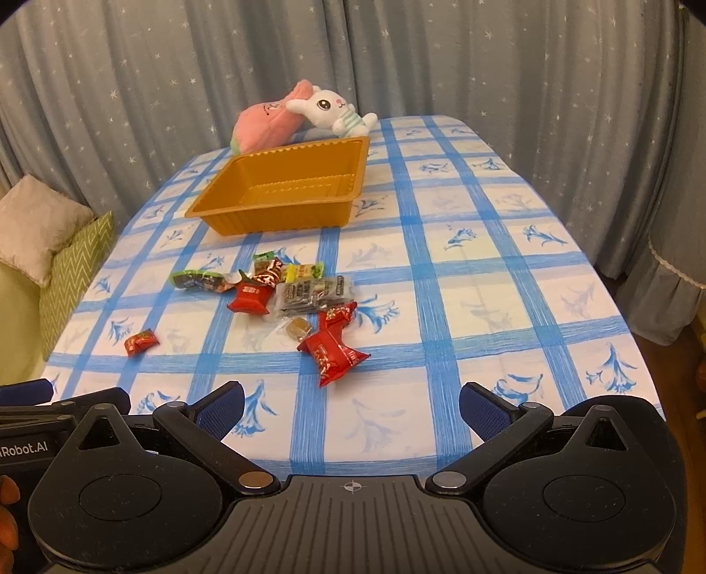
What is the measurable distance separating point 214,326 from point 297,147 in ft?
1.184

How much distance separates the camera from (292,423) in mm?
267

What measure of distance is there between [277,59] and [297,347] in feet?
3.008

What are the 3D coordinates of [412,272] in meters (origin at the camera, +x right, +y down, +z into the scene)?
(0.069, -0.038, 0.374)

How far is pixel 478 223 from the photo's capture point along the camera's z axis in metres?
0.425

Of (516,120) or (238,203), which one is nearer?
(238,203)

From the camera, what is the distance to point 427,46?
69.9 cm

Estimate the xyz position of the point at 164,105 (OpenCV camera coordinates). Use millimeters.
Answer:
(-590, -628, 773)

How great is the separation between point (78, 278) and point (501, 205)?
1136 mm

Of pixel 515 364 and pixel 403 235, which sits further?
pixel 403 235

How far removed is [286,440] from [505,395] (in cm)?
18.8

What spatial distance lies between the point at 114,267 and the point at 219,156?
476 millimetres

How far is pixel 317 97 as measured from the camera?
60.4 cm

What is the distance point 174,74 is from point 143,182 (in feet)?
1.337

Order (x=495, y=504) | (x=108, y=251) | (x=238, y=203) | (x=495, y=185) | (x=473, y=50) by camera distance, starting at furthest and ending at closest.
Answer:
(x=108, y=251) → (x=473, y=50) → (x=238, y=203) → (x=495, y=185) → (x=495, y=504)

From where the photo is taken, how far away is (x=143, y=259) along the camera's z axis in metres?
0.495

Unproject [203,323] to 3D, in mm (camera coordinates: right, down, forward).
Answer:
(-177, 21, 366)

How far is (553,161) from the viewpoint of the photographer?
3.153 feet

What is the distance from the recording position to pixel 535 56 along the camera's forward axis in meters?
0.680

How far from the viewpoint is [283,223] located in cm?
45.8

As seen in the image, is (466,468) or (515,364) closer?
(466,468)

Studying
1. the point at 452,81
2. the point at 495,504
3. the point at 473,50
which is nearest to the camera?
the point at 495,504

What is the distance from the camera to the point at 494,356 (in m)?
0.281
